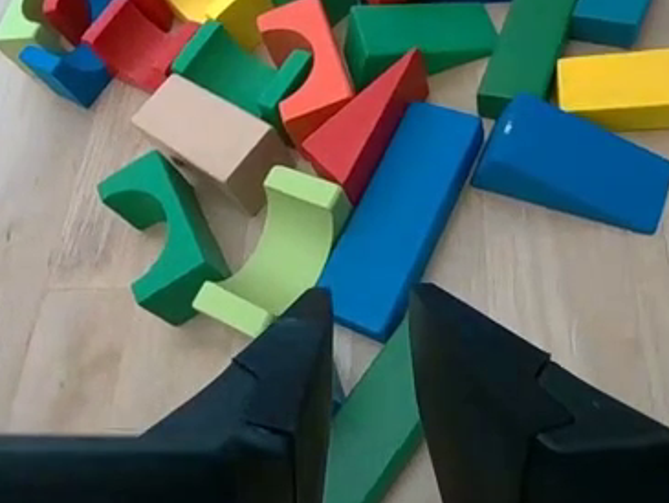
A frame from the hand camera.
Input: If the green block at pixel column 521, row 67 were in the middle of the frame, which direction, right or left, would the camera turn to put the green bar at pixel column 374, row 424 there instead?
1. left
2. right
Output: 1
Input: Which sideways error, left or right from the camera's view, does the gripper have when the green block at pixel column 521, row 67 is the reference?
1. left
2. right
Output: 1
